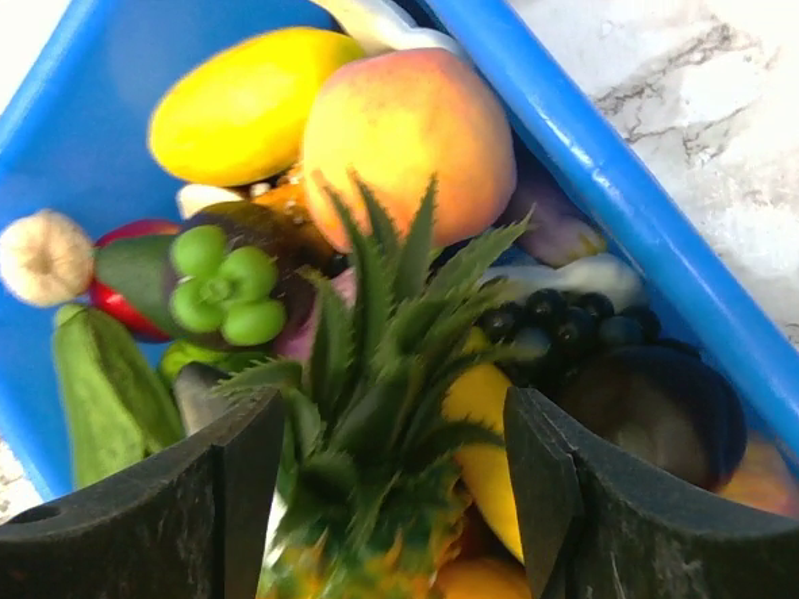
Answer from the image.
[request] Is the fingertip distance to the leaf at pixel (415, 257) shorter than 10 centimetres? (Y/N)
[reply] Y
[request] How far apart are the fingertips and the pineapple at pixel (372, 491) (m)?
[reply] 0.037
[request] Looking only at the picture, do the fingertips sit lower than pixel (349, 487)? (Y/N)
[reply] N
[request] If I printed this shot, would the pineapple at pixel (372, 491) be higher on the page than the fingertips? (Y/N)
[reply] N
